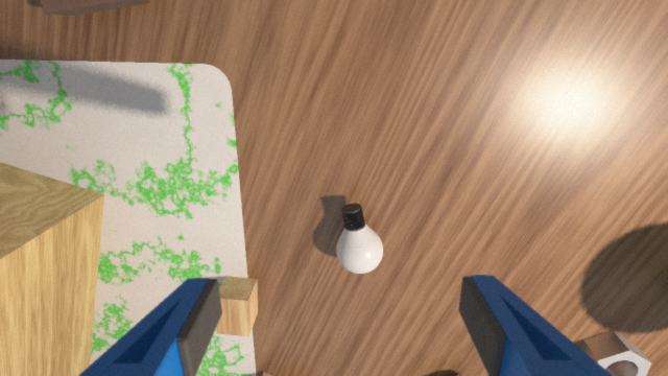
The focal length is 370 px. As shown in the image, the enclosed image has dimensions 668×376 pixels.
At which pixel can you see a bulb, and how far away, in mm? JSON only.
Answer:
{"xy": [358, 242], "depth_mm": 204}

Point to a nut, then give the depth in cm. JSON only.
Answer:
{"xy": [614, 351], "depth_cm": 23.2}

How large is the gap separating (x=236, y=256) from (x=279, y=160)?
7.3cm

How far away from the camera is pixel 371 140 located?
8.08 inches

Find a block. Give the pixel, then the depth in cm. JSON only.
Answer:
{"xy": [238, 306], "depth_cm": 22.6}

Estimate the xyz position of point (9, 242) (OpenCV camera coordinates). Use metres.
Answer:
(-0.150, 0.025, 0.171)

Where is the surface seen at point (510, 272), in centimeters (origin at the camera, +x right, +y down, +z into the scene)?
(11.1, 5.3, 23.1)

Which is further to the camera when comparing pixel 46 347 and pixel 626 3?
pixel 46 347

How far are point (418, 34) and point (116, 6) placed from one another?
0.15 meters

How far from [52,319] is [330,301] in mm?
165

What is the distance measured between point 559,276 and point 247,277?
199 mm

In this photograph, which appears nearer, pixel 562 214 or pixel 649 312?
pixel 562 214

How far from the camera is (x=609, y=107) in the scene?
191 millimetres

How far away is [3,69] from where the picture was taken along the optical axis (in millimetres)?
202

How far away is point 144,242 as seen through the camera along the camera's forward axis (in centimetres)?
24.0

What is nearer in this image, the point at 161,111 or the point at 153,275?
the point at 161,111

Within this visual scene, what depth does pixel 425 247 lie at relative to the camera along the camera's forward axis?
0.750ft

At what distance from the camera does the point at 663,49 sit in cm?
17.9

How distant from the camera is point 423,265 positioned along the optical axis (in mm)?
234

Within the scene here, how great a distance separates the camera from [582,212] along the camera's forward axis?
0.701ft
